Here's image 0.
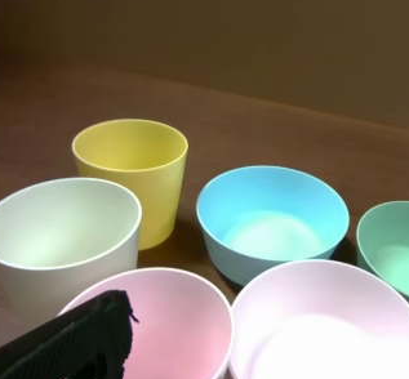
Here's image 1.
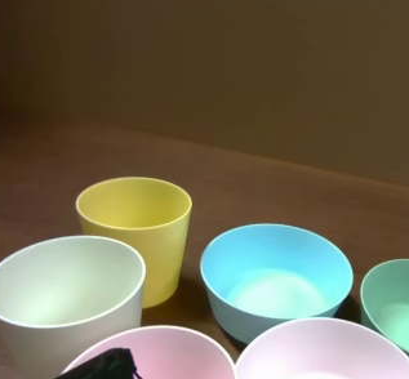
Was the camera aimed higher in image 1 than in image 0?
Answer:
Yes.
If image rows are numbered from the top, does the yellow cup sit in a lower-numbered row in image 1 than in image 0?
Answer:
No.
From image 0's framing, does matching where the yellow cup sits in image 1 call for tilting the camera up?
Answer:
Yes.
